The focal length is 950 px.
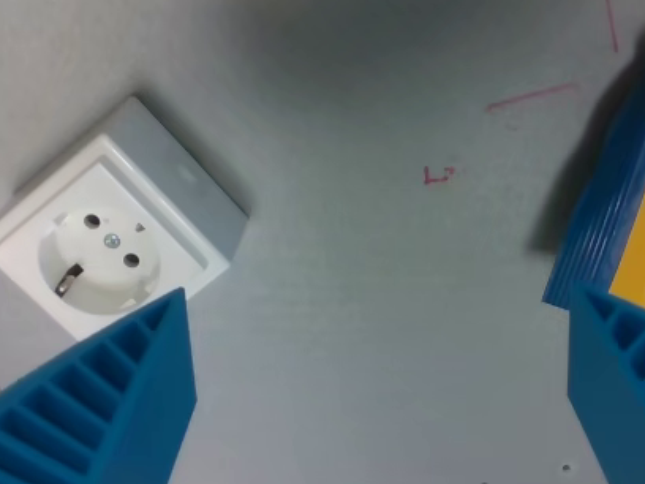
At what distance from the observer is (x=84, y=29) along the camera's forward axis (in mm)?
347

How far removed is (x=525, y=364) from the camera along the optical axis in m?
0.40

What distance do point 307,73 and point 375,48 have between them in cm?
2.7

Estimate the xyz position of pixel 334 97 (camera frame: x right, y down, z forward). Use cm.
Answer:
(0.4, -5.4, 35.4)

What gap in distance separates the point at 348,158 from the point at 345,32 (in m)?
0.05

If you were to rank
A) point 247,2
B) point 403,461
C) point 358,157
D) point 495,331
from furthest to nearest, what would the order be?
point 403,461, point 495,331, point 358,157, point 247,2

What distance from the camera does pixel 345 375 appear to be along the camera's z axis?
1.319ft

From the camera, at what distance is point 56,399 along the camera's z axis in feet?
0.41

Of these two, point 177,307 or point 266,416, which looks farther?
point 266,416

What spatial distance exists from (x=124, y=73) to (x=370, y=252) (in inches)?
4.54

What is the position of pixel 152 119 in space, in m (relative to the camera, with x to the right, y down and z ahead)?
(-0.062, -0.045, 0.356)

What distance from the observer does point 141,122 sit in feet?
1.13

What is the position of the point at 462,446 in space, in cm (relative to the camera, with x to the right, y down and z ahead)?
(6.1, 8.9, 41.4)

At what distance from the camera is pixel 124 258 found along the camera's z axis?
346mm

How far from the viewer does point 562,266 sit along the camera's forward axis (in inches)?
13.46

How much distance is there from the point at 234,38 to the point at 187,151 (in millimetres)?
47

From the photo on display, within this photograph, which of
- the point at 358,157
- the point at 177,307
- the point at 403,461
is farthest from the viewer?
the point at 403,461

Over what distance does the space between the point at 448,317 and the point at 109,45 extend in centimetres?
16.8

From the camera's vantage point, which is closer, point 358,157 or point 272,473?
point 358,157

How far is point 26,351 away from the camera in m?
0.40

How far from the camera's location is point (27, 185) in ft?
1.17

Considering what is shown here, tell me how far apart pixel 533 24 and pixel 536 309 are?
0.12 metres
